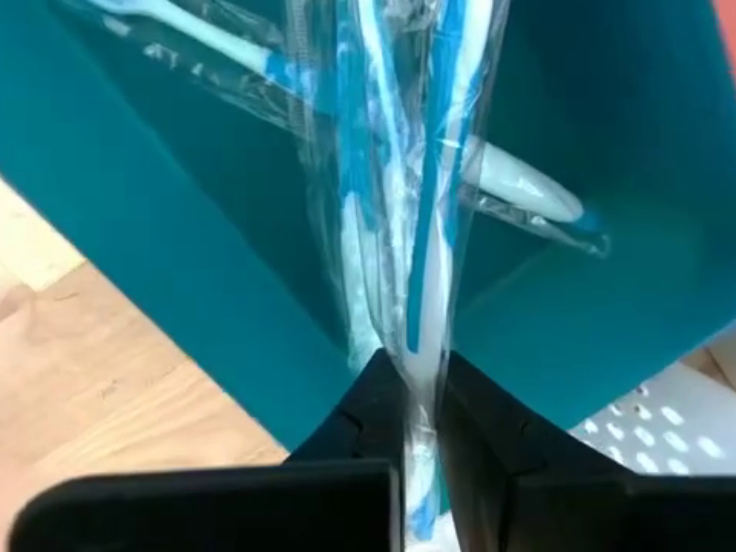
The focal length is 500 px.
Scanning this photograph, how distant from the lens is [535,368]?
15.1 cm

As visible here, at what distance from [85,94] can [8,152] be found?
0.046 m

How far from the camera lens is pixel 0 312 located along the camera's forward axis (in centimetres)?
15.9

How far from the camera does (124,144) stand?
0.132 m

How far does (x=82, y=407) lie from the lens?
0.177m

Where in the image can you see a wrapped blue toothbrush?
(407, 230)

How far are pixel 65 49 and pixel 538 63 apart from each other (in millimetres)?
133

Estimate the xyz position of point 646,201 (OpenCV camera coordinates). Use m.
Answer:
(0.084, -0.022, 0.149)

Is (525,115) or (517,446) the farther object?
(525,115)

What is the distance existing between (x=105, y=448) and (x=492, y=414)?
16.7 centimetres

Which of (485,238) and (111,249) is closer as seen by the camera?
(111,249)

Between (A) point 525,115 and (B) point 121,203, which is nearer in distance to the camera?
(B) point 121,203

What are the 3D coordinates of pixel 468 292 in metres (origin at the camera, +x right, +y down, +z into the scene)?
(0.037, 0.006, 0.183)

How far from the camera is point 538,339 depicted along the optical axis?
15.8 cm

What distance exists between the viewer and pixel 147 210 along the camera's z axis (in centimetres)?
12.3

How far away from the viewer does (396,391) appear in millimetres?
83

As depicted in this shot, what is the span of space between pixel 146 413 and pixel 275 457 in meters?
0.053

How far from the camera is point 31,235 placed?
0.152m
